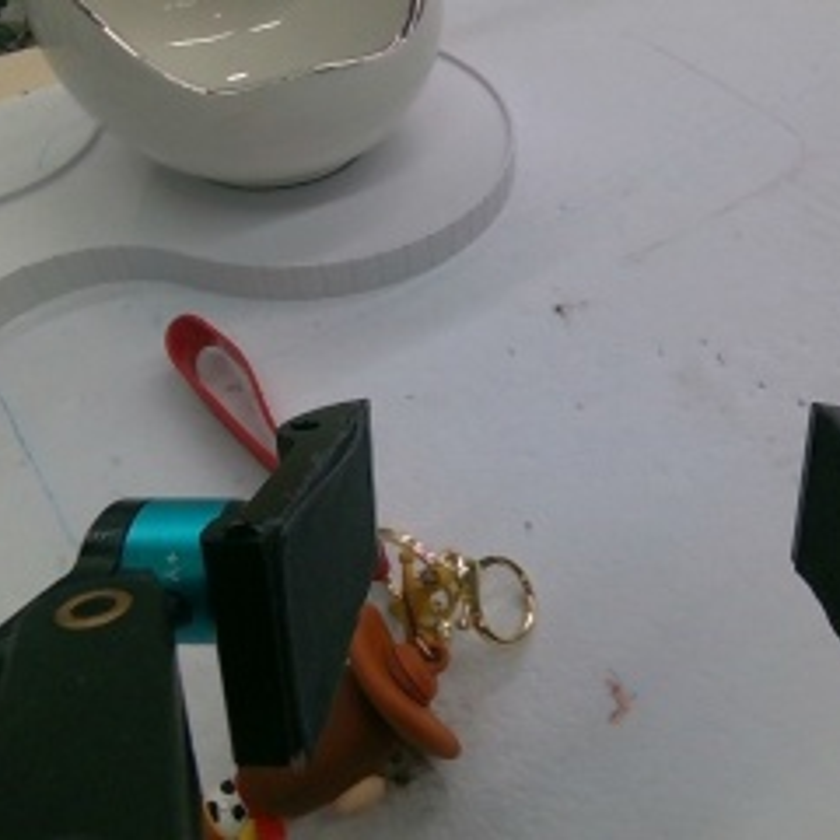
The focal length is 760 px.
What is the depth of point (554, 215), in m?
0.306
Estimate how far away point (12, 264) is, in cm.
25.3
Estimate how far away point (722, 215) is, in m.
0.313
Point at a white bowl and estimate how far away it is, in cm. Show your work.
Pixel: (250, 89)
Endpoints: (71, 92), (414, 92)
Size in the image = 414 − 71 = 343 px
True size ≈ 11.0 cm
Distance from the camera = focal length × true size ÷ size in the image = 760 × 11.0 ÷ 343 = 24.4 cm
